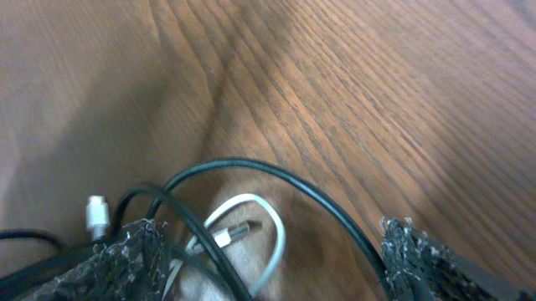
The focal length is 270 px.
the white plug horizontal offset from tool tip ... Left by 0.109 m
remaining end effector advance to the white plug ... 0.067 m
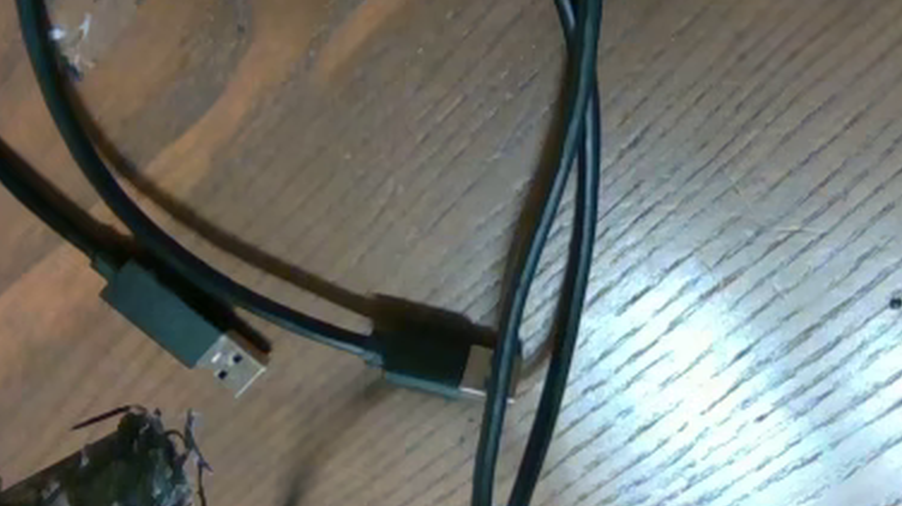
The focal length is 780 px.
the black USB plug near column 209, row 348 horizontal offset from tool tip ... Left by 0.079 m
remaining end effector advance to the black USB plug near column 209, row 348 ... 0.076 m
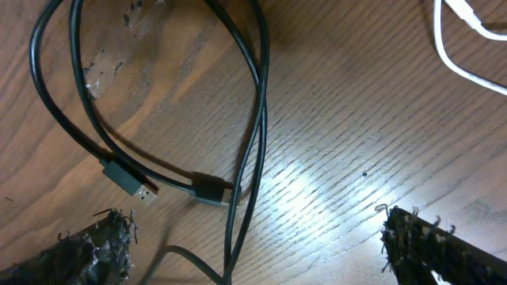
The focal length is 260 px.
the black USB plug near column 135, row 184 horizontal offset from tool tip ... Left by 0.081 m
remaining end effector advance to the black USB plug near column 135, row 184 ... 0.076 m
